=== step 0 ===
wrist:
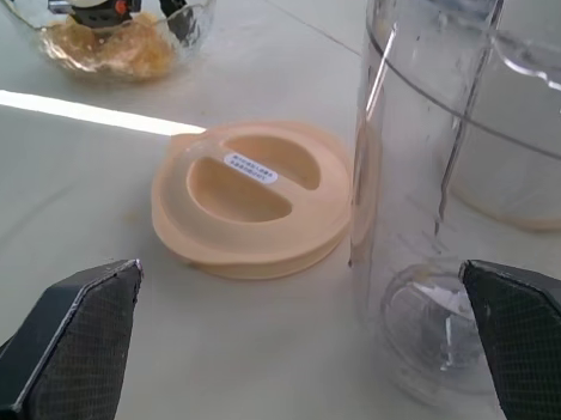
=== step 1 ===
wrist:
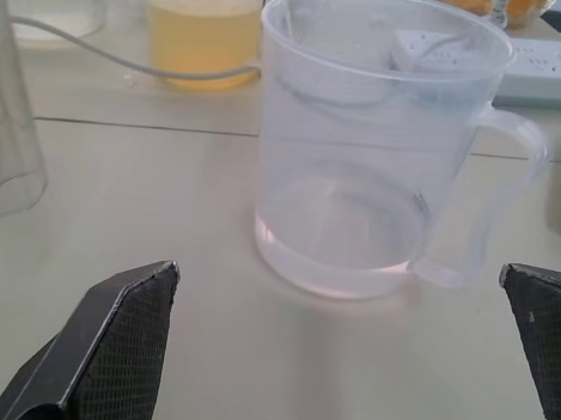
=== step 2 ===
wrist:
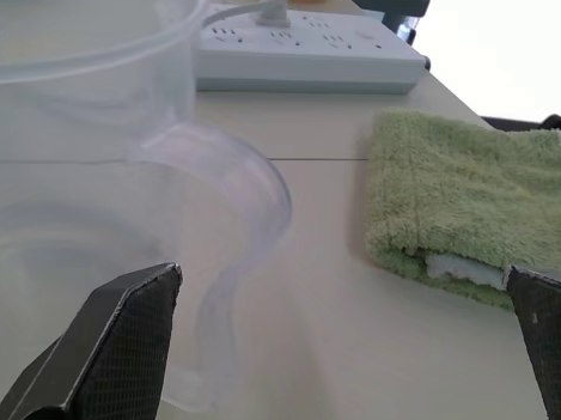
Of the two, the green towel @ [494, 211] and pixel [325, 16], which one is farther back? Pixel [325, 16], by depth.
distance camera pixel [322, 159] Depth: 26.7 cm.
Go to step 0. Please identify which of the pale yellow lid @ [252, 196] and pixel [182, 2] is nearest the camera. Going with the pale yellow lid @ [252, 196].
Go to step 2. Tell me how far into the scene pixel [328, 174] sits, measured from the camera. Estimated at 25.6 cm.
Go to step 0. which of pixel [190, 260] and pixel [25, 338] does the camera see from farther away That would be pixel [190, 260].
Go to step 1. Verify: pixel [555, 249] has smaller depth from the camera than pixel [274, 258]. no
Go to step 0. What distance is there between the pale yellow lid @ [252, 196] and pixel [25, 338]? ~22.9 cm
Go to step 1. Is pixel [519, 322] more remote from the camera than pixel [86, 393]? yes
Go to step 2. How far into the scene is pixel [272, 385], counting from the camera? About 14.7 cm from the camera.
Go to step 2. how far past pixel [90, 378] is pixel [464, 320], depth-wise It's 13.8 cm farther away.
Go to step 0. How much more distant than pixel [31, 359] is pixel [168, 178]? 23.1 cm, approximately.
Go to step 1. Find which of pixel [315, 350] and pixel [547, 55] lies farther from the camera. It would be pixel [547, 55].
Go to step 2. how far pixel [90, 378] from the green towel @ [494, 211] That's roughly 21.2 cm.
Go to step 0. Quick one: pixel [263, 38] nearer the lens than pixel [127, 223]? no
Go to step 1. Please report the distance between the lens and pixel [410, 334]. Around 19.2 cm.
